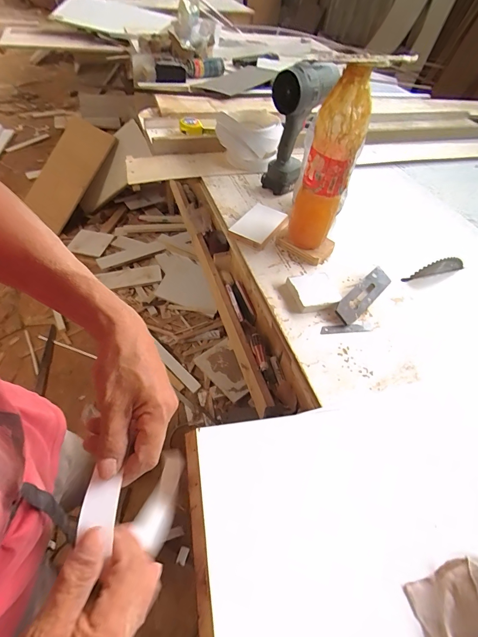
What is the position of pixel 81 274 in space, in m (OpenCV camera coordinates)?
(-0.136, -0.038, 0.289)

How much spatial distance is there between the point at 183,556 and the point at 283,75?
49.07 inches

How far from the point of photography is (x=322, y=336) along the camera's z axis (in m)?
0.56

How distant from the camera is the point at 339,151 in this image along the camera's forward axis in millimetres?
530

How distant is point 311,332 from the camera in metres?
0.56

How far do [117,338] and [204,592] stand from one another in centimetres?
25.0

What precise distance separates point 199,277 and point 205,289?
0.253ft

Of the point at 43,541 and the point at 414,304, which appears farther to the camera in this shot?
the point at 414,304

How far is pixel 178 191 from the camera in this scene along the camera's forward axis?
3.862 feet

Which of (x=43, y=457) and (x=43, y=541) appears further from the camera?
(x=43, y=457)

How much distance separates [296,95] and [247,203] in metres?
0.24

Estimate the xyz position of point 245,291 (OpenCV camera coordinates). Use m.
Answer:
(0.016, -0.070, 0.880)

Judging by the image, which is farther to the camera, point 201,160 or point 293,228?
point 201,160

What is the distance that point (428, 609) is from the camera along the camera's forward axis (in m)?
0.31

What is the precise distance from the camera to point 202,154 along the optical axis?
929 mm

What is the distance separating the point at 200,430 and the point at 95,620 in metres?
0.21

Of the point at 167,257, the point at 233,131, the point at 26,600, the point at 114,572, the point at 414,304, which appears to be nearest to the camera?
the point at 114,572

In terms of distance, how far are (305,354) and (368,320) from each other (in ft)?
0.48

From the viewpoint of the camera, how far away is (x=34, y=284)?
0.973ft

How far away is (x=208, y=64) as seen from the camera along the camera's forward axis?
136.0 centimetres

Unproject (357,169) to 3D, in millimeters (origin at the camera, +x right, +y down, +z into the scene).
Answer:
(349, -439, 988)

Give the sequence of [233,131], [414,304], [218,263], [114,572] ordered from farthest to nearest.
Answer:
[218,263]
[233,131]
[414,304]
[114,572]

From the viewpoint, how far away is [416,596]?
317 mm
